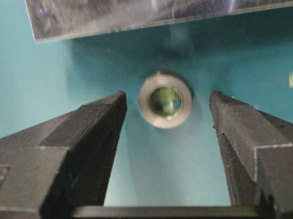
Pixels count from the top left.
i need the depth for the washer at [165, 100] about 6.8 in
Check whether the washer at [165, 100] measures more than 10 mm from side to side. yes
